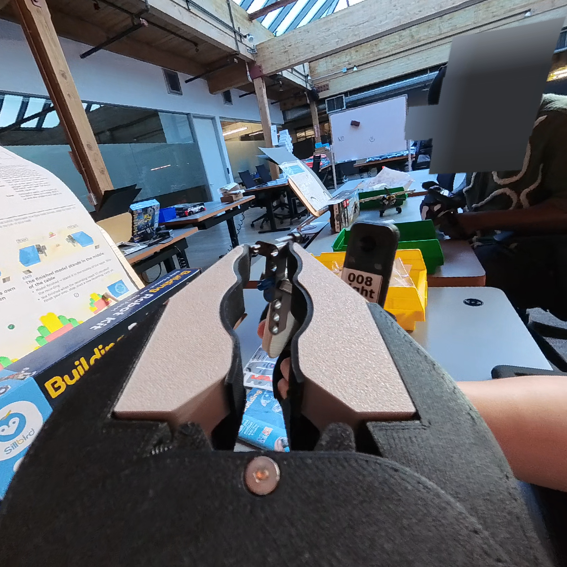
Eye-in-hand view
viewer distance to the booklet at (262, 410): 46.8 cm
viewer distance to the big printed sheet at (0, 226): 36.1 cm
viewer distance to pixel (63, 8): 352.1 cm
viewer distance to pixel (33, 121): 348.7 cm
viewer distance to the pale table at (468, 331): 56.2 cm
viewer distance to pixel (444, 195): 100.9 cm
